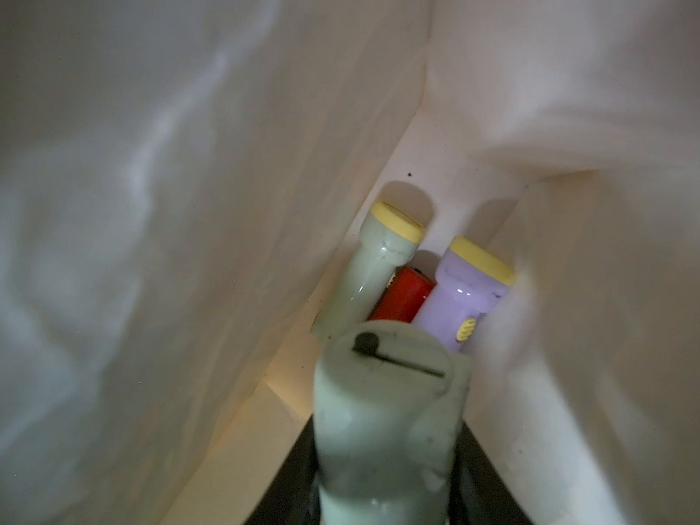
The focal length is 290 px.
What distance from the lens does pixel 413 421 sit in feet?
0.215

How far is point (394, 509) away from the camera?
0.070 meters

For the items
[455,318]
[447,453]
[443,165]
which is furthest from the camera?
[443,165]

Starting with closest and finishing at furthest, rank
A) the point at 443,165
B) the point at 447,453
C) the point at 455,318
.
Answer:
the point at 447,453 → the point at 455,318 → the point at 443,165

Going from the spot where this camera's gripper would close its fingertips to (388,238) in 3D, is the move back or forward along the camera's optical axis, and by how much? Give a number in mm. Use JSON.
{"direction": "forward", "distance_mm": 116}

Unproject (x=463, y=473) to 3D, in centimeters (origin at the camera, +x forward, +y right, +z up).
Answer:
(7.2, 2.9, -5.0)

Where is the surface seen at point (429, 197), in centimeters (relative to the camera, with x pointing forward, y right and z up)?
(23.6, 6.7, 4.9)

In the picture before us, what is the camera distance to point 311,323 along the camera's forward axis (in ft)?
0.909

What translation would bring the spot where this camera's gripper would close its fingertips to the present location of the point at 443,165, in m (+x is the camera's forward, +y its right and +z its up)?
(0.135, 0.062, 0.123)

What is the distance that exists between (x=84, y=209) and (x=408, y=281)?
7.72 inches

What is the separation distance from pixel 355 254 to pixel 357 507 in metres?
0.172

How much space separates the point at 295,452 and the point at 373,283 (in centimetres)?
15.6

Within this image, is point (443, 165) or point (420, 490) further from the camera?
point (443, 165)

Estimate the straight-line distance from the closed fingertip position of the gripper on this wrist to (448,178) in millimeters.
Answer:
189

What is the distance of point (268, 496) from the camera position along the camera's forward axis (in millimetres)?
67

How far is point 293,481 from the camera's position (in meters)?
0.071

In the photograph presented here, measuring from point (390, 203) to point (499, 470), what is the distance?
181mm

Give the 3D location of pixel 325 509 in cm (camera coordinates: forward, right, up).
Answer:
(7.6, -0.6, -5.9)

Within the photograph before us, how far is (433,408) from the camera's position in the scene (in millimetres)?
66

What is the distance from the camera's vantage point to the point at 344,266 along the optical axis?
0.253m

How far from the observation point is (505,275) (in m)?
0.174

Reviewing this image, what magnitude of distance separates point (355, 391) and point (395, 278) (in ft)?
0.558

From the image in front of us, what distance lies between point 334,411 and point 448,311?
13.4 centimetres

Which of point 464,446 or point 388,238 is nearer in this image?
point 464,446

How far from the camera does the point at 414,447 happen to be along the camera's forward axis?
6.7 centimetres
